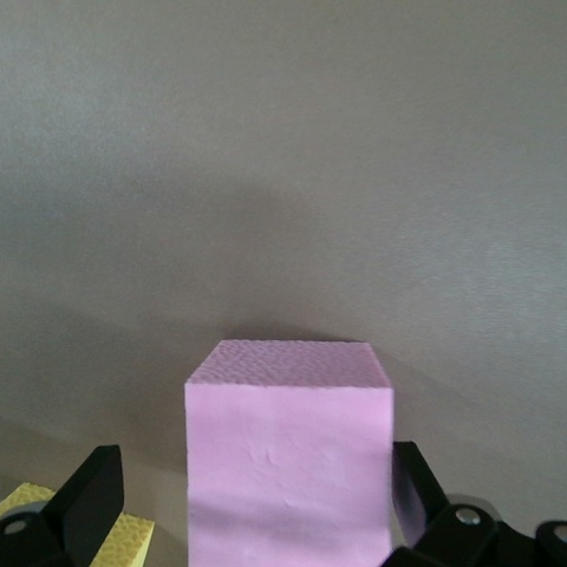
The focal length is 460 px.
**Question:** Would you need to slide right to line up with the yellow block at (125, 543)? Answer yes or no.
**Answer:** no

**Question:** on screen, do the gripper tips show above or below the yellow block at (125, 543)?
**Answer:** above

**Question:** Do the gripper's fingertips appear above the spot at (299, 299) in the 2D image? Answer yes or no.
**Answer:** no

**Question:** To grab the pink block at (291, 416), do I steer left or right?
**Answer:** right

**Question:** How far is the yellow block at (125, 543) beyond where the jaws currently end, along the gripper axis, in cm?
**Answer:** 1.2 cm

